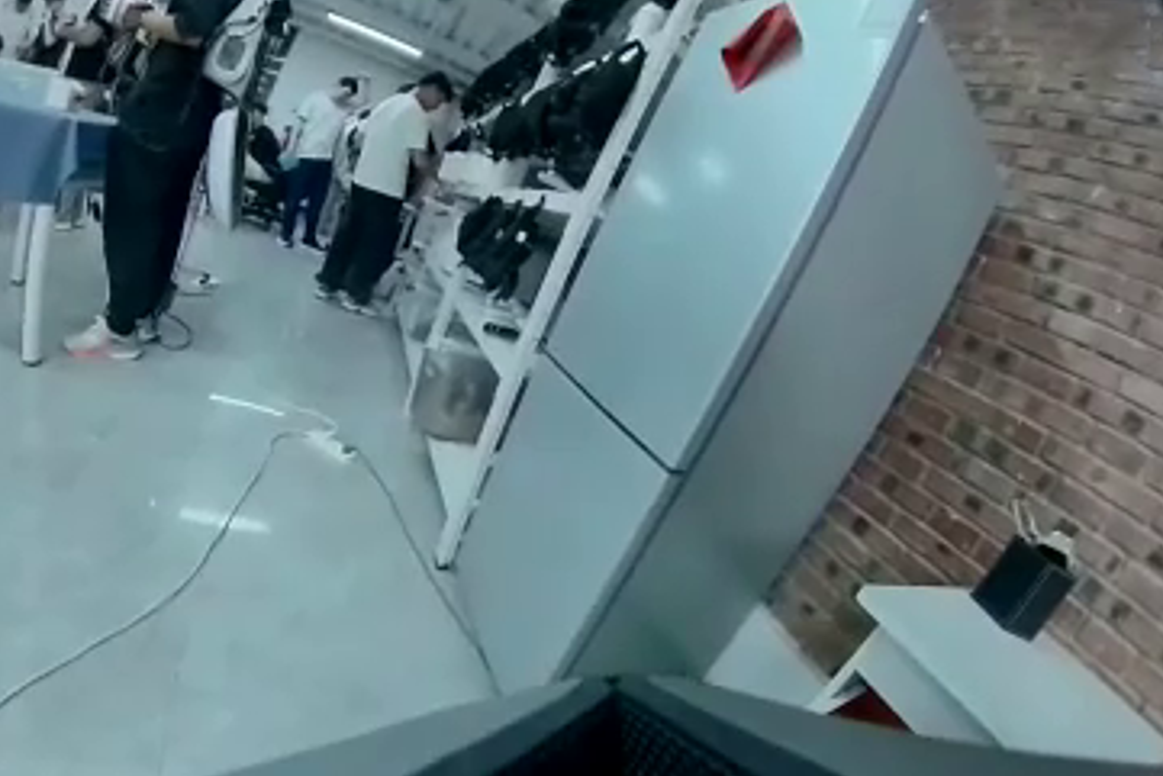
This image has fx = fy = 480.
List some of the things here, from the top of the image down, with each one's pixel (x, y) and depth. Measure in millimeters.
red cloth: [774, 37]; 642 mm
black bag: [510, 72]; 1986 mm
black bag: [597, 98]; 938 mm
black bag: [533, 136]; 1354 mm
black bag: [507, 140]; 1568 mm
black bag: [497, 259]; 1276 mm
black pen holder: [1029, 581]; 536 mm

